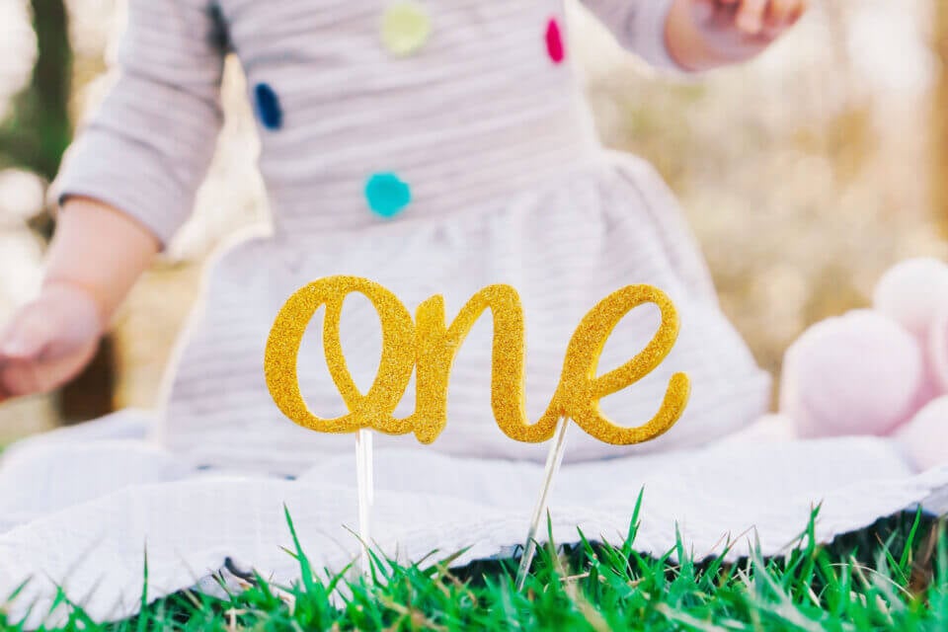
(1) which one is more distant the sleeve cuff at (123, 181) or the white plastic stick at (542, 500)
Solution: The sleeve cuff.
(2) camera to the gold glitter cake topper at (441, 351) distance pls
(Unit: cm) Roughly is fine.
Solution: 51 cm.
